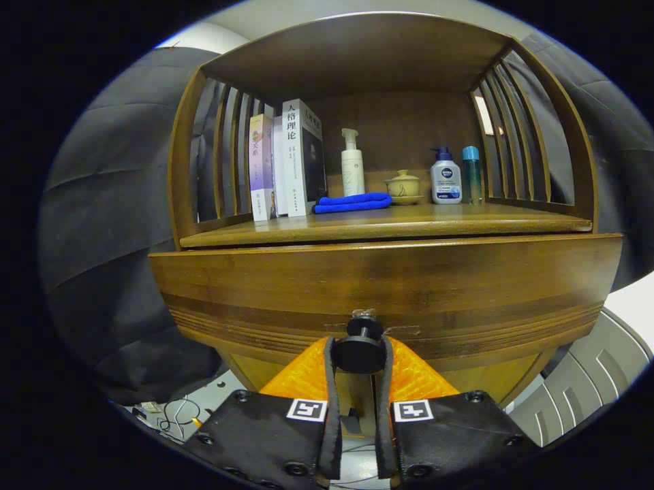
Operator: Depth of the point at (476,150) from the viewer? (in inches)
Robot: About 13.3 in
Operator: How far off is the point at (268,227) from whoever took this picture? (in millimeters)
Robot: About 265 mm
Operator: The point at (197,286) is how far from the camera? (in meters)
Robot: About 0.204 m
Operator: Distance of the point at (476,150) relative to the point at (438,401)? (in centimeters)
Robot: About 48.3 cm
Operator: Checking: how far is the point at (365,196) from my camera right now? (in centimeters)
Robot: About 37.6 cm
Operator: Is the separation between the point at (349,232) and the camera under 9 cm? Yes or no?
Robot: No
